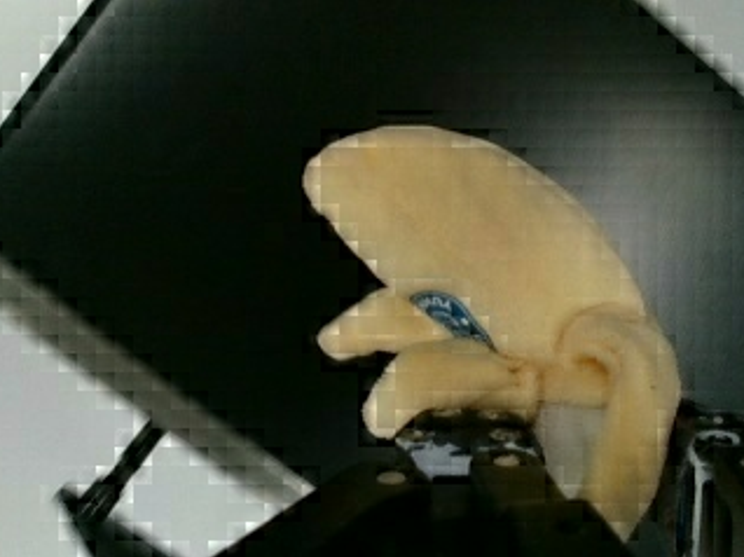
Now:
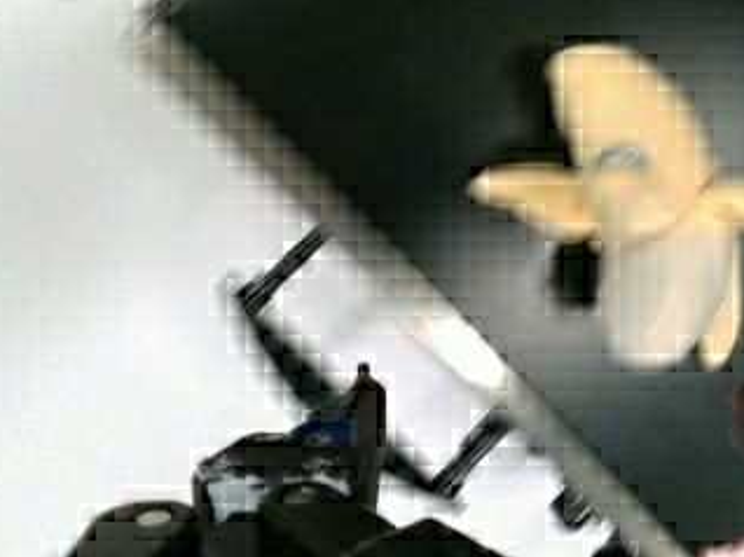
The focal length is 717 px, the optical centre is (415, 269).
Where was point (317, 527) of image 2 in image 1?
on the gripper
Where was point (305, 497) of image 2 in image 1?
on the gripper
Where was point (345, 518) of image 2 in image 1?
on the gripper
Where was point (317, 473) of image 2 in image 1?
on the gripper
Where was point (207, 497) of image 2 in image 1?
on the gripper
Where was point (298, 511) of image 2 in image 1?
on the gripper
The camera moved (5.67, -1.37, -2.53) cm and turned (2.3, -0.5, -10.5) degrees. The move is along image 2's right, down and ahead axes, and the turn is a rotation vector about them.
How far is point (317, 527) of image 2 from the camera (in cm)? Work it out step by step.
In image 1: it moves with the camera, so can't triangulate
Depth: about 9.4 cm
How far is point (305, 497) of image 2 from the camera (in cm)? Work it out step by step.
In image 1: it moves with the camera, so can't triangulate
Depth: about 10.1 cm
